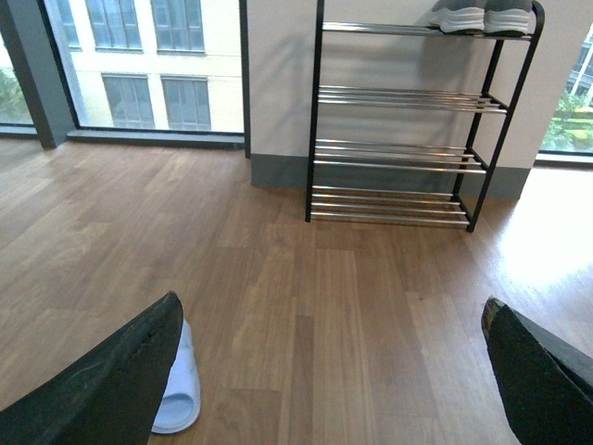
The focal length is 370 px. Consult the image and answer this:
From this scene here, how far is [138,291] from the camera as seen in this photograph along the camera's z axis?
81.7 cm

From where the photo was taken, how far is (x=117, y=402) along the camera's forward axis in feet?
0.23

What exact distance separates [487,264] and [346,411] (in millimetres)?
554

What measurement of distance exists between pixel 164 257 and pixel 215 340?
314 mm

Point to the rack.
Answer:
(398,97)

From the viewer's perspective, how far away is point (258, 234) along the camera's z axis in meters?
1.03

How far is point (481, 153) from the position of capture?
3.884ft

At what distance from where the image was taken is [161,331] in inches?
3.39

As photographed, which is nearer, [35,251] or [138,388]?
[138,388]

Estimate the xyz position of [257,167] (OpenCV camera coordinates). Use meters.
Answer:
(-0.134, -0.211, 1.290)

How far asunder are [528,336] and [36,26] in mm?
1967

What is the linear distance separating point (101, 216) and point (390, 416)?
0.95 m

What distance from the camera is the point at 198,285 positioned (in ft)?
2.75

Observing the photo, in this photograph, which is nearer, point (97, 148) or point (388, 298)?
point (388, 298)

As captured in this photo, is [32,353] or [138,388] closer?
[138,388]

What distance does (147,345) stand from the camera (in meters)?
0.08

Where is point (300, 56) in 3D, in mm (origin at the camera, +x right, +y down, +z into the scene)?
(15, -494, 1057)

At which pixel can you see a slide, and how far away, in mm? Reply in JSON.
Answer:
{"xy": [177, 394], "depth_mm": 579}

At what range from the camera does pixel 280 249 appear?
96.2cm
